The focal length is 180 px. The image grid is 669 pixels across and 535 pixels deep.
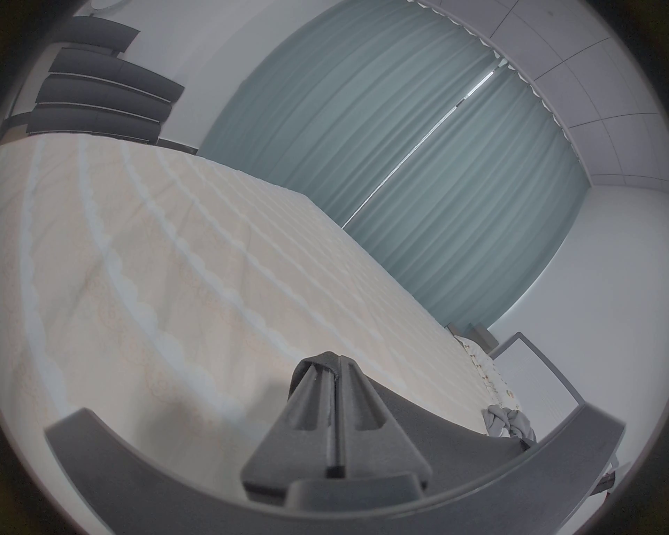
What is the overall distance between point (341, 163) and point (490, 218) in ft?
4.147

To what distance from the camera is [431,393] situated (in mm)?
283

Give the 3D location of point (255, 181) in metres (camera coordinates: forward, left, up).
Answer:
(0.536, 0.257, 0.283)

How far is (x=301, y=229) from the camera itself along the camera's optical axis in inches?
19.50

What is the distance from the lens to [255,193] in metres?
0.448

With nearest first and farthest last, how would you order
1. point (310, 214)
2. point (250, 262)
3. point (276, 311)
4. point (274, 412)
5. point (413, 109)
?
1. point (274, 412)
2. point (276, 311)
3. point (250, 262)
4. point (310, 214)
5. point (413, 109)

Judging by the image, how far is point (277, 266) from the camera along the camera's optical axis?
0.860 feet

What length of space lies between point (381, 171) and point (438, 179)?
0.433 metres

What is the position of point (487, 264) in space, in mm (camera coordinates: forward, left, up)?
(1261, -1321, 29)

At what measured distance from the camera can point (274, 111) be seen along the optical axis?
1.158 meters

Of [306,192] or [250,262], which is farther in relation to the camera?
[306,192]

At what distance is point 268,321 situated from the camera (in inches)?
6.79

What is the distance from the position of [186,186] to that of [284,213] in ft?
0.920

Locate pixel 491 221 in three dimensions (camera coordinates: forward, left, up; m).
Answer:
(1.152, -1.290, 0.376)

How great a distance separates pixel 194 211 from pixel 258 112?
1648 millimetres

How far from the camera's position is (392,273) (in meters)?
1.397

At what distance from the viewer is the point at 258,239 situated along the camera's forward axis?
280 millimetres

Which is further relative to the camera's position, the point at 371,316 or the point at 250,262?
the point at 371,316

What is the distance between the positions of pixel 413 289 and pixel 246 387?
4.890 ft

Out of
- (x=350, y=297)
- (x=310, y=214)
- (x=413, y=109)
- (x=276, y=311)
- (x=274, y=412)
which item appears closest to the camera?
(x=274, y=412)

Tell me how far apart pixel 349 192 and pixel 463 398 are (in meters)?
1.316

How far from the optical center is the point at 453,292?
137.9 centimetres

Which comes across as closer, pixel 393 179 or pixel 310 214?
pixel 310 214
